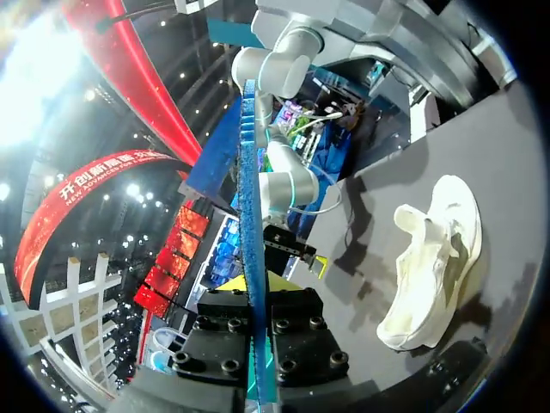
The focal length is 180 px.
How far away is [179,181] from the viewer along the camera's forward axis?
5883mm

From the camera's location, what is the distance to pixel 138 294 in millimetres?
5186

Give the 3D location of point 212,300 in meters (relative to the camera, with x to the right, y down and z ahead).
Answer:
(-0.026, 0.044, 0.074)

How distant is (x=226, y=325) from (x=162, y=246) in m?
7.442

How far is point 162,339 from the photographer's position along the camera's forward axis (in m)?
3.775

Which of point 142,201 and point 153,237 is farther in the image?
point 153,237

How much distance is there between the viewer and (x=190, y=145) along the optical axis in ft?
15.160

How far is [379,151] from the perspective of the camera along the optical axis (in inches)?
78.41

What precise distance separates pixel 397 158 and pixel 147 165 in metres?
5.521

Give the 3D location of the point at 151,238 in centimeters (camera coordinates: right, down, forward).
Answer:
(-431.2, 120.0, 561.2)

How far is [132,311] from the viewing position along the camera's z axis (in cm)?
487.7

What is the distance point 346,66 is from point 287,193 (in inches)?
43.11

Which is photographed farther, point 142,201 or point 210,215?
point 210,215

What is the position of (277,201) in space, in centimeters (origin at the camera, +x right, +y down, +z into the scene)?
(1.9, -1.0, 42.2)

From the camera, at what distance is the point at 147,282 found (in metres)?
5.479

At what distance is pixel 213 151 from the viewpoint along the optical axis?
2474mm

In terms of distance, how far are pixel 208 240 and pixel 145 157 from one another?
3592mm

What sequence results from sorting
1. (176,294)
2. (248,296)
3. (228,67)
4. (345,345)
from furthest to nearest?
(176,294), (228,67), (345,345), (248,296)

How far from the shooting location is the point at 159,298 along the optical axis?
17.665 feet

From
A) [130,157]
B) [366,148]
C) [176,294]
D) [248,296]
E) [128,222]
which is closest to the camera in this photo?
[248,296]

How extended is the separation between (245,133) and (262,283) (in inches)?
2.88

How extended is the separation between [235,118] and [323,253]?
8.423 feet

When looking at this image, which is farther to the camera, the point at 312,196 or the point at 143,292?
the point at 143,292
